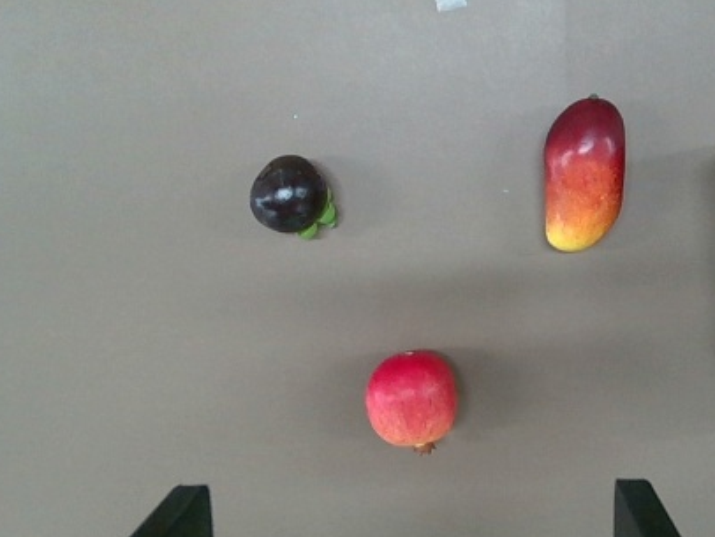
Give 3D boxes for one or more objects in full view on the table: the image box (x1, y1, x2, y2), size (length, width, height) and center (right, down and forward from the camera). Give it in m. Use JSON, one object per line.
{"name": "red pomegranate", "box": [366, 350, 458, 454], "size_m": [0.072, 0.072, 0.068], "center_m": [0.048, 0.101, 0.578]}

